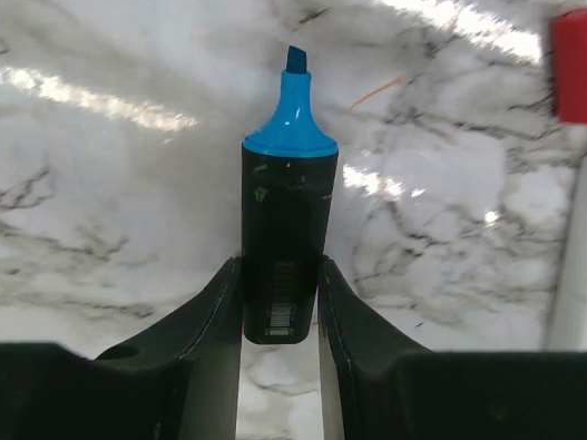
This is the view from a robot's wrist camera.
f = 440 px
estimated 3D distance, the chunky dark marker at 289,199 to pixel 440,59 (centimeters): 5.9
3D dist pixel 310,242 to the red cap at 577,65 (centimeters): 9.0
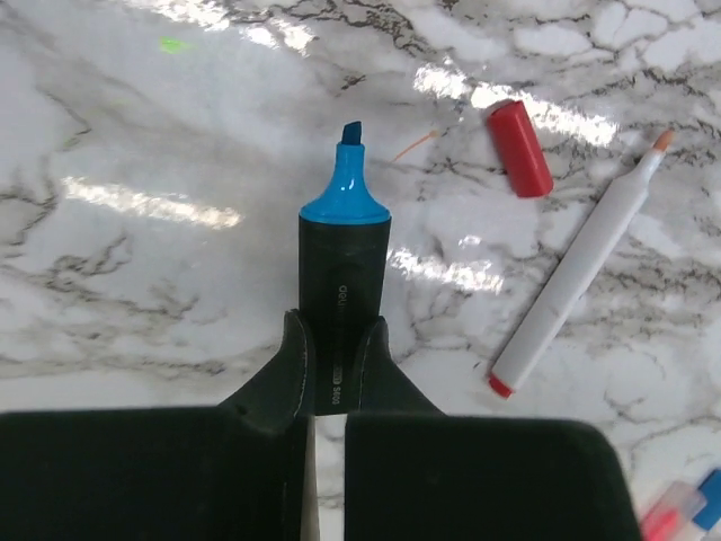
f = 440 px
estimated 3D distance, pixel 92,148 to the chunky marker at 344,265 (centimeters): 8.9
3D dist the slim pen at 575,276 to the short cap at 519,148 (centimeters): 5.3
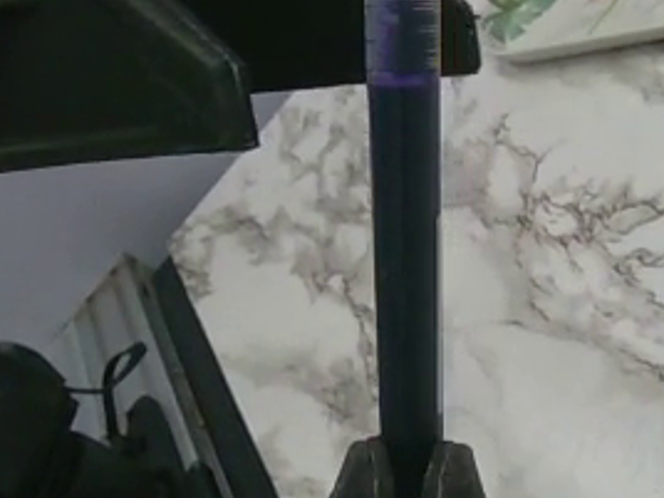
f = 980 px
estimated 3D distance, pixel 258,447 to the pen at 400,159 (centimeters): 41.4
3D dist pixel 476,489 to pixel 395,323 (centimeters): 2.9
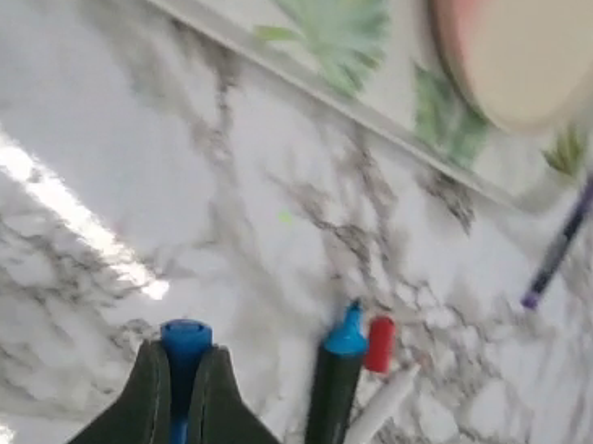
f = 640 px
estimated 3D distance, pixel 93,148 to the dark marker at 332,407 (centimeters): 19.1
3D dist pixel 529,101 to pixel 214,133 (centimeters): 20.3
